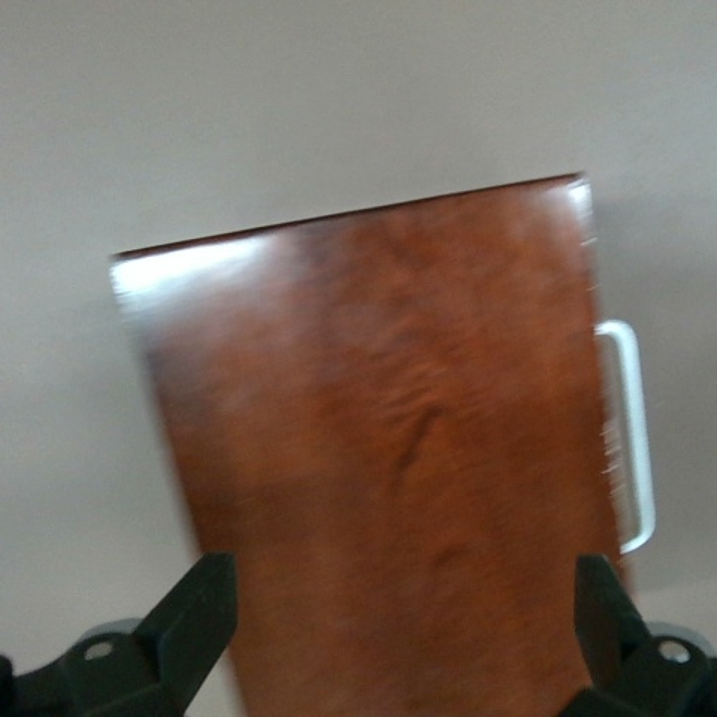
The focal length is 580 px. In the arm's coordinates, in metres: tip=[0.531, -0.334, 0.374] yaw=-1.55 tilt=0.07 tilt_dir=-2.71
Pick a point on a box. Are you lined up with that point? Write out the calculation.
Box: pixel (390, 447)
Where the gripper would land: (414, 428)
Error right in the picture ≈ -0.014 m
Error up in the picture ≈ -0.012 m
Picture right, in the arm's axes = (cos(yaw), sin(yaw)) = (cos(-1.55), sin(-1.55)) = (0.021, -1.000)
Picture up, in the arm's axes = (-sin(yaw), cos(yaw)) = (1.000, 0.021)
Move = error right × picture right + error up × picture up = -0.014 × (0.021, -1.000) + (-0.012) × (1.000, 0.021) = (-0.012, 0.014) m
Target = tip + move = (0.531, -0.334) + (-0.012, 0.014) = (0.519, -0.320) m
Length of the move = √((-0.012)² + 0.014²) = 0.018 m
Lined up (within 0.02 m)? 0.018 < 0.02, so yes
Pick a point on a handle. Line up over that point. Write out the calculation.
Handle: pixel (632, 435)
Where the gripper would land: (414, 428)
Error right in the picture ≈ 0.206 m
Error up in the picture ≈ -0.071 m
Picture right, in the arm's axes = (cos(yaw), sin(yaw)) = (cos(-1.55), sin(-1.55)) = (0.021, -1.000)
Picture up, in the arm's axes = (-sin(yaw), cos(yaw)) = (1.000, 0.021)
Move = error right × picture right + error up × picture up = 0.206 × (0.021, -1.000) + (-0.071) × (1.000, 0.021) = (-0.067, -0.207) m
Target = tip + move = (0.531, -0.334) + (-0.067, -0.207) = (0.464, -0.541) m
Length of the move = √((-0.067)² + (-0.207)²) = 0.218 m
Lined up already (within 0.02 m)? 0.218 ≥ 0.02, so no
